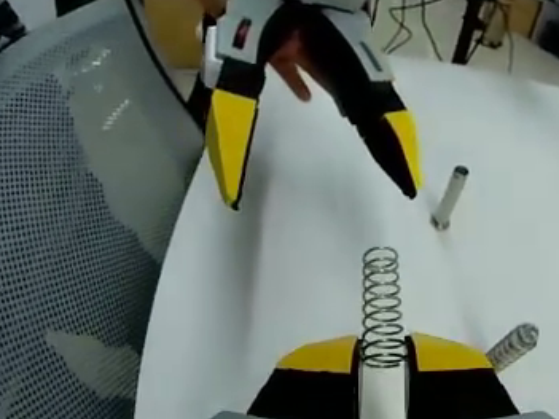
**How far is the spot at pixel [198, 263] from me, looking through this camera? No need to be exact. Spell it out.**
Two hundred thirty-five millimetres.

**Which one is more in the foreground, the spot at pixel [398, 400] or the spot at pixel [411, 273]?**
The spot at pixel [398, 400].

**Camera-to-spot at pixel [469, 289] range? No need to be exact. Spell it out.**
Two hundred six millimetres.

